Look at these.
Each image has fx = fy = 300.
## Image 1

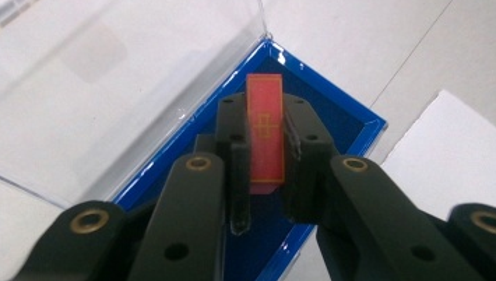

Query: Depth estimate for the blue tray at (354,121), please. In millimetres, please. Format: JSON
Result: {"answer_mm": 166}
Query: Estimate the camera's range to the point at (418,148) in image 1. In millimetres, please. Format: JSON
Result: {"answer_mm": 179}
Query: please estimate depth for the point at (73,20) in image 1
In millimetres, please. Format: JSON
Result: {"answer_mm": 187}
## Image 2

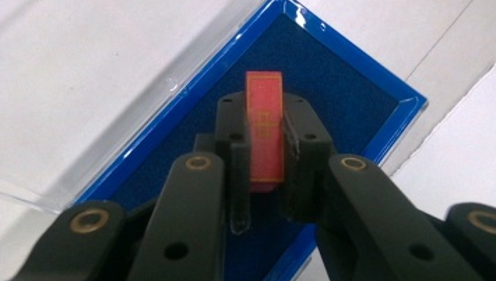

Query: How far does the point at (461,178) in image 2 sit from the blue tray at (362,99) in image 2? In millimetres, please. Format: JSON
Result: {"answer_mm": 61}
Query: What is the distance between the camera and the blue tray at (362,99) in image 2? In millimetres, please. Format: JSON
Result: {"answer_mm": 133}
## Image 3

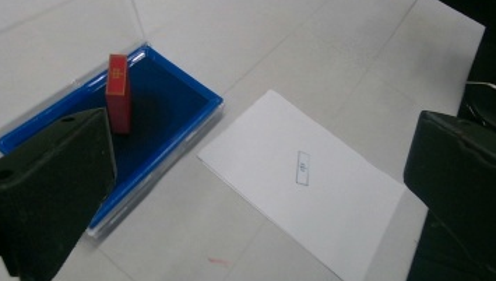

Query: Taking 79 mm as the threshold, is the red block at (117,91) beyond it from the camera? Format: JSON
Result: {"answer": true}
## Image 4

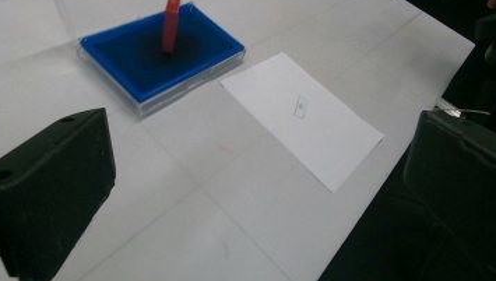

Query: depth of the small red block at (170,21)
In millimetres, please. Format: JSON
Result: {"answer_mm": 253}
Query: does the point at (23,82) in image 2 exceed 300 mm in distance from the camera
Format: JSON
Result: {"answer": false}
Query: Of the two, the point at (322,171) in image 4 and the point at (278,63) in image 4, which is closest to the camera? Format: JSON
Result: {"answer": "point at (322,171) in image 4"}
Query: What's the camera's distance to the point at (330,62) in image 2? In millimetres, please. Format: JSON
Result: {"answer_mm": 136}
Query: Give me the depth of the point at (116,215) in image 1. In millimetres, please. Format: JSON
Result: {"answer_mm": 64}
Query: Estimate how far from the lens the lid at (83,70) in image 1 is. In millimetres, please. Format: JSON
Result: {"answer_mm": 176}
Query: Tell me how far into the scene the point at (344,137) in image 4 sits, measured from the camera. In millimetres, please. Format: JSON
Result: {"answer_mm": 307}
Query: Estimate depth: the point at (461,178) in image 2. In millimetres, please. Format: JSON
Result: {"answer_mm": 141}
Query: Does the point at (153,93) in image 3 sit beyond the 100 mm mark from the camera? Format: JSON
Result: {"answer": true}
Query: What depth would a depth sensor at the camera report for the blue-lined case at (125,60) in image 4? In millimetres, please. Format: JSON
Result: {"answer_mm": 259}
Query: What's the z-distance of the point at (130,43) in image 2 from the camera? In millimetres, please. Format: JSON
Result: {"answer_mm": 148}
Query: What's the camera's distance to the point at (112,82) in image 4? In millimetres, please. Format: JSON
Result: {"answer_mm": 248}
